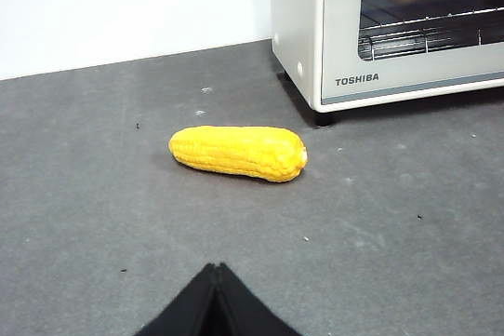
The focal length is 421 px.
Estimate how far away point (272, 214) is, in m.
0.329
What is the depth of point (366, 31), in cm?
37.0
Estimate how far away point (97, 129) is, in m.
0.502
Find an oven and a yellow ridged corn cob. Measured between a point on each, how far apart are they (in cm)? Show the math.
Oven: pixel (394, 34), depth ≈ 37.4 cm
Yellow ridged corn cob: pixel (238, 151), depth ≈ 35.6 cm
Gap in the image plane ≈ 17.4 cm
Depth gap = 37.4 - 35.6 = 1.8 cm
Total distance = sqrt(gap in the image plane^2 + depth gap^2) = sqrt(17.4^2 + 1.8^2) = 17.5 cm
